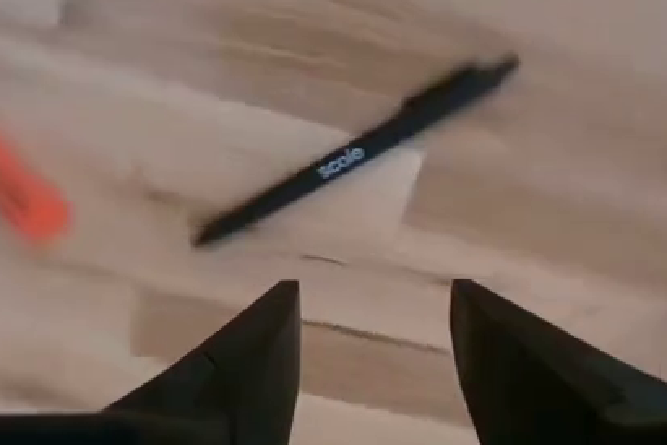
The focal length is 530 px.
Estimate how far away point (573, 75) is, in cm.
19.6
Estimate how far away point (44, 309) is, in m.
0.236
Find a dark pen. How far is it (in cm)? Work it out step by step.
Pixel: (461, 88)
Edge pixels: (200, 246), (515, 55)
Apparent size = √((515 − 200)² + (246 − 55)²) = 368 px
True size ≈ 14.5 cm
Distance from the camera = focal length × true size / apparent size = 530 × 14.5 / 368 = 20.9 cm
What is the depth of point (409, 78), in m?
0.195
